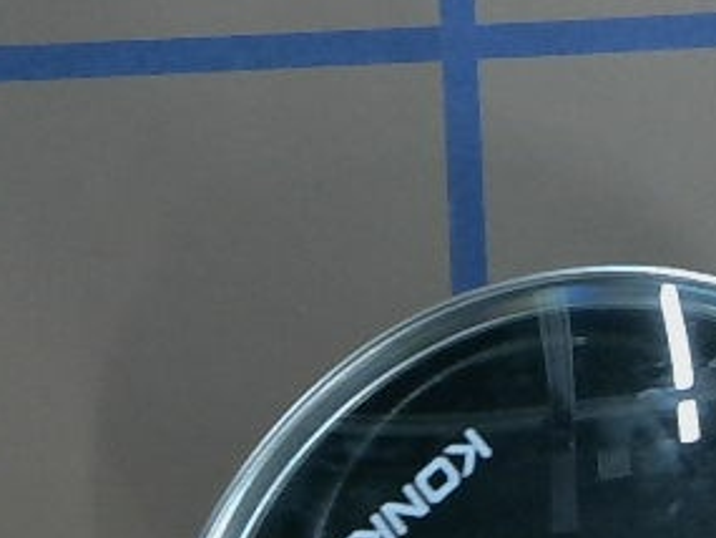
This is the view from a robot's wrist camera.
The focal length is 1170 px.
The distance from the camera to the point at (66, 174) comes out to 13.1 inches.
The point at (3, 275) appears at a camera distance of 13.2 inches.
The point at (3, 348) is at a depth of 13.1 inches.
